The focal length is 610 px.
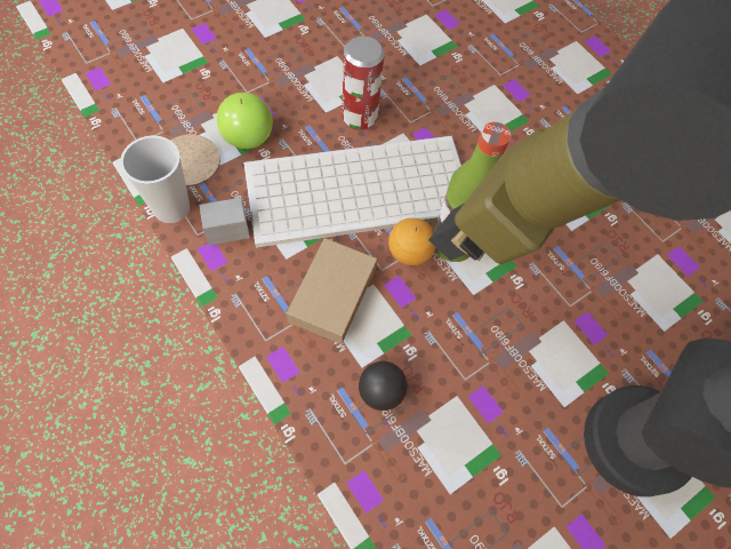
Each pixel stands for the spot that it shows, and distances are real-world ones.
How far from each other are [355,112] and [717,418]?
0.578 m

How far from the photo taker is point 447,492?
26.99 inches

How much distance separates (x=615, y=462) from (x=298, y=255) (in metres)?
0.451

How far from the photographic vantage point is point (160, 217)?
0.800 m

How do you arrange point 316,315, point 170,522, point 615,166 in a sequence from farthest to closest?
1. point 170,522
2. point 316,315
3. point 615,166

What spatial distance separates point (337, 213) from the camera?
0.813m

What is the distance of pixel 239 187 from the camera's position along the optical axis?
842mm

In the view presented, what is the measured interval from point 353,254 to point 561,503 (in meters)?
0.379

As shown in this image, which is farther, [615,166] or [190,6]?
[190,6]

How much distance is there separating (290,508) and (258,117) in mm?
830

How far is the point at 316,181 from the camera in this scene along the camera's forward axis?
2.732 ft

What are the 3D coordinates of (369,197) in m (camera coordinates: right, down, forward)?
(0.005, -0.105, 0.830)

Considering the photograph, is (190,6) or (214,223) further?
(190,6)

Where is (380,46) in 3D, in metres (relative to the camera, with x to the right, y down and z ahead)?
(0.020, -0.295, 0.787)

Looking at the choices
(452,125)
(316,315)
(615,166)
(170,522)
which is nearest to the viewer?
(615,166)

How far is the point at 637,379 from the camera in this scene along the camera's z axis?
75.5cm

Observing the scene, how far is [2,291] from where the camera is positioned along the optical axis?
56.55 inches

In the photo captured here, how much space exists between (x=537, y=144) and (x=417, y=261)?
351mm

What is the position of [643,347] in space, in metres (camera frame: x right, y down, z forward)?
(0.353, 0.092, 0.773)

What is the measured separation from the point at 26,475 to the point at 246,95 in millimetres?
962

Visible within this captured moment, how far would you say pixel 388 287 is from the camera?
2.589ft

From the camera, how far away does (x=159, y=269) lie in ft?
4.863

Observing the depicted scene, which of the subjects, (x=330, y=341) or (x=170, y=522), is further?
(x=170, y=522)
